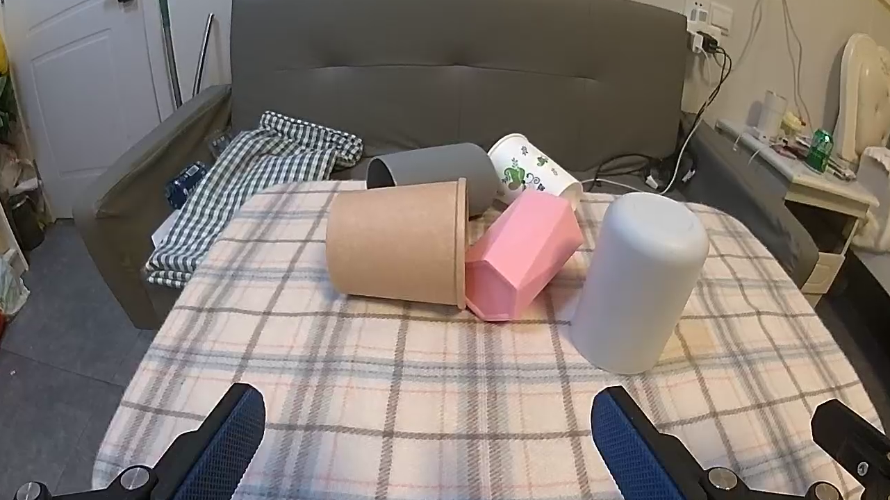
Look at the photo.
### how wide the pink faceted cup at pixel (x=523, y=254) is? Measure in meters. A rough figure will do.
0.06 m or so.

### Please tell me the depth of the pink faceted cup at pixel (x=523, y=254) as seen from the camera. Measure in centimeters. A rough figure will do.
28 cm from the camera.

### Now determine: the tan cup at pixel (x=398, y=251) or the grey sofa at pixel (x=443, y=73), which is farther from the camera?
The more distant is the grey sofa.

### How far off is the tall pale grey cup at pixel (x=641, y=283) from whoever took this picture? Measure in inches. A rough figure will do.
Roughly 9 in.

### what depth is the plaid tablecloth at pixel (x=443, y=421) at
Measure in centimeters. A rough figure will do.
I'd say 23 cm.

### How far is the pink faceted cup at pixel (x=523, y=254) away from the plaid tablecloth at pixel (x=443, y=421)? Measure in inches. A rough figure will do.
Around 5 in, point to point.

